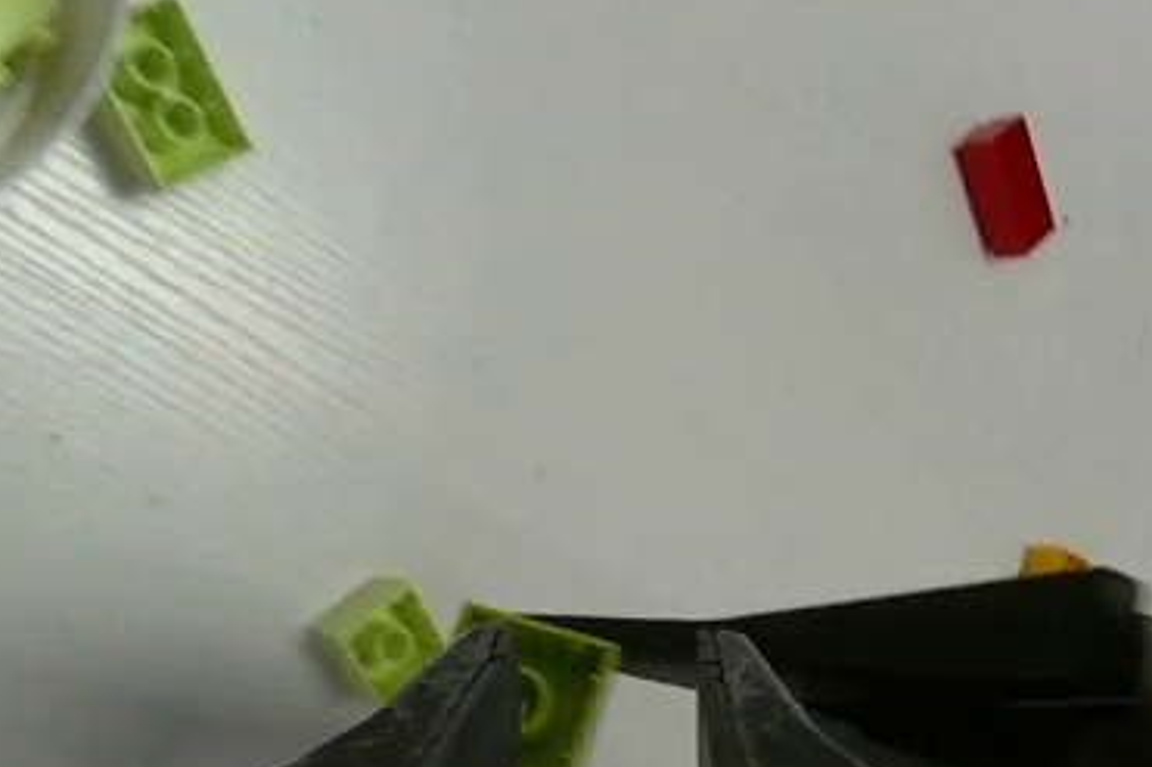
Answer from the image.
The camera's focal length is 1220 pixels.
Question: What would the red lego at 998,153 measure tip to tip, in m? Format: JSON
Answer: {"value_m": 0.067}

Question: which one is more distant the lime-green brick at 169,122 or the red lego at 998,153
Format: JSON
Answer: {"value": "red lego"}

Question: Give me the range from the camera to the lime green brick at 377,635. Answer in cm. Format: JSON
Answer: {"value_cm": 40.2}

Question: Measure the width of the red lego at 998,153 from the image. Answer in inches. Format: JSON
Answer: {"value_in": 1.5}

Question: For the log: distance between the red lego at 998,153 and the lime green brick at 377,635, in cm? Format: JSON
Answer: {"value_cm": 39.0}

